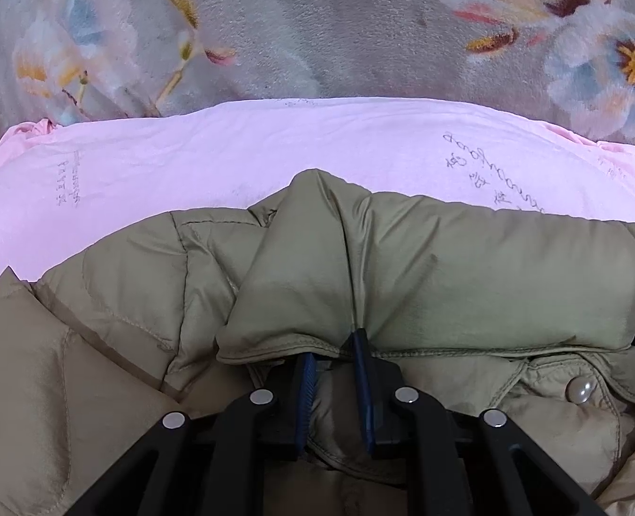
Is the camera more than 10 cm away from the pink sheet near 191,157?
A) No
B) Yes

B) Yes

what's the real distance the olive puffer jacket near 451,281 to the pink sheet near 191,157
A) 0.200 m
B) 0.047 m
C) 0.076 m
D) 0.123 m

A) 0.200 m

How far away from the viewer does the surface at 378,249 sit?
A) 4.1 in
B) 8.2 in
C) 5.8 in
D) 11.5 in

A) 4.1 in

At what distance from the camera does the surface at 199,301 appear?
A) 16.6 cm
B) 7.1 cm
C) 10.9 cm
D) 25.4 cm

C) 10.9 cm

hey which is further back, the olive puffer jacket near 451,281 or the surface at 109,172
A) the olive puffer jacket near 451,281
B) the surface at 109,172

B) the surface at 109,172

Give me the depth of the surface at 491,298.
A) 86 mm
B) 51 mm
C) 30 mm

A) 86 mm

